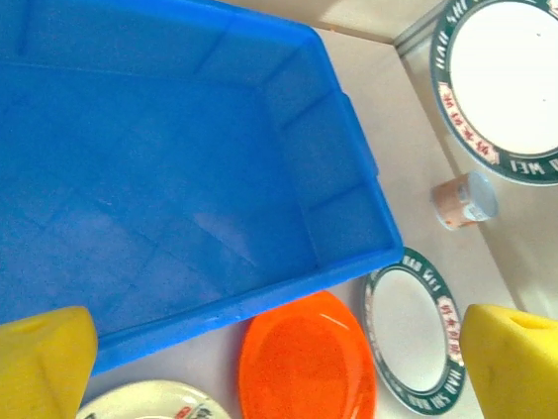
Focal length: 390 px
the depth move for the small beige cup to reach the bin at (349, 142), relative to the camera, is closer
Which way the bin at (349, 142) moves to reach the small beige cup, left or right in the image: right.
